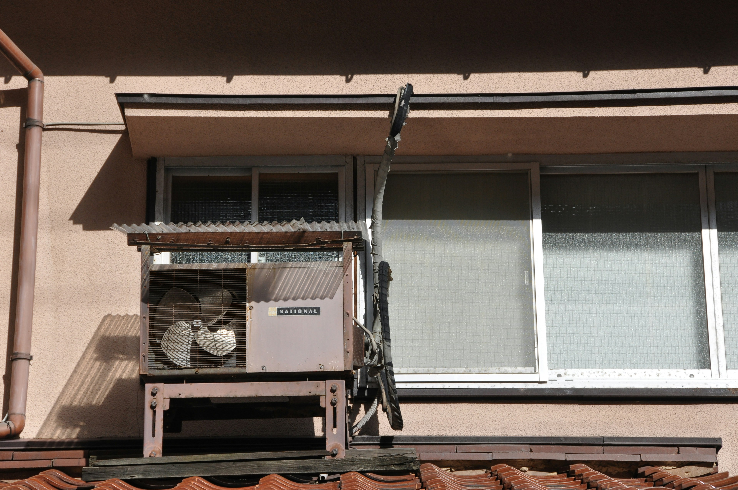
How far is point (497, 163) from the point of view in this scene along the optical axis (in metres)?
6.09

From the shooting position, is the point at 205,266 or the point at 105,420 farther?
the point at 105,420

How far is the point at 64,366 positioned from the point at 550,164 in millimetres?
4361

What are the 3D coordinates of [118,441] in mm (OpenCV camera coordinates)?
(-1891, 1484, 5277)

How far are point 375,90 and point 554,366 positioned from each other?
2741 millimetres

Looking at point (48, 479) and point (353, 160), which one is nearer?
point (48, 479)

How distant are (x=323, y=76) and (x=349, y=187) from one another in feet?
3.14

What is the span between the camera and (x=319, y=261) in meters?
4.75

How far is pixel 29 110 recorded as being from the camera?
573 centimetres

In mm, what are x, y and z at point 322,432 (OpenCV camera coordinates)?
(-367, 1472, 5488)

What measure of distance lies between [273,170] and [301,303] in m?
1.88

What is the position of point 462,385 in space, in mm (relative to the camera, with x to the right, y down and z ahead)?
(756, 1133, 5648)

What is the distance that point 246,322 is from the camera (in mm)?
4566

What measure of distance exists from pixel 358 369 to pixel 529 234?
1879 millimetres

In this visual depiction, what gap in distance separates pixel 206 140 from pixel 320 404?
239 cm

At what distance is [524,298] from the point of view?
588 centimetres

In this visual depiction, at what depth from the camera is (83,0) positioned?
601cm

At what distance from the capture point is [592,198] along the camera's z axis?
6.11 m

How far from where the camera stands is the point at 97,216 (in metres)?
5.81

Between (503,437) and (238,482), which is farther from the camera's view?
(503,437)

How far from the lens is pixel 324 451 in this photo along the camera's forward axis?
4.54 metres
